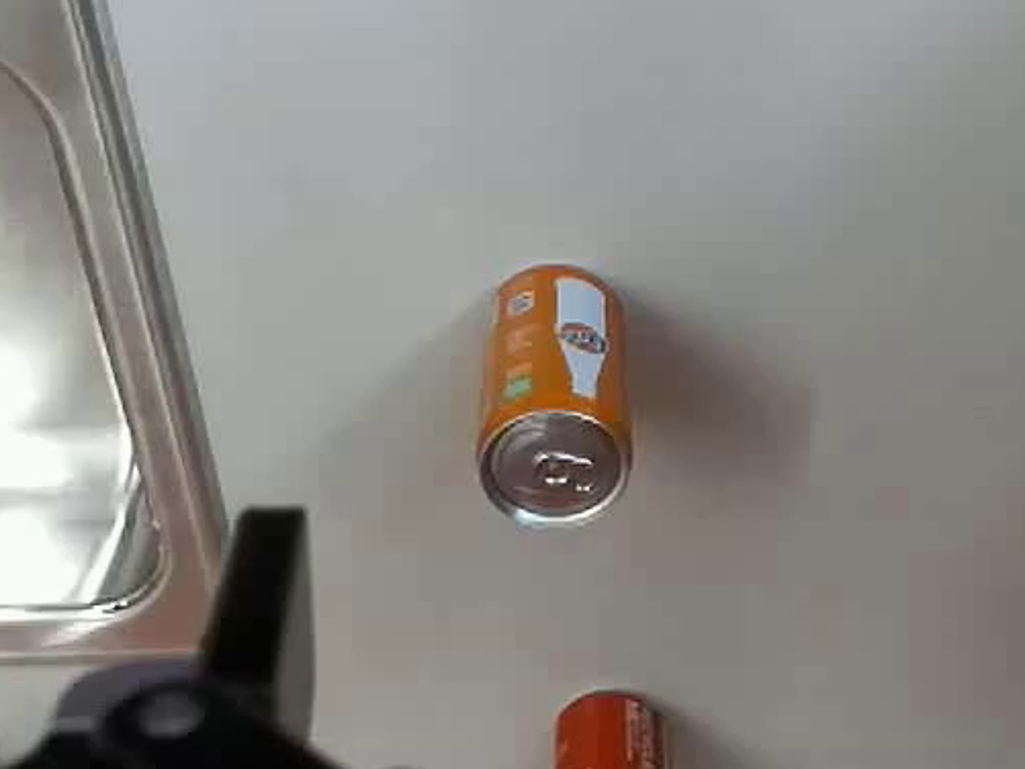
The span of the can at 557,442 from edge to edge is 0.052 m.
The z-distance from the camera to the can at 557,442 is 0.533 m.
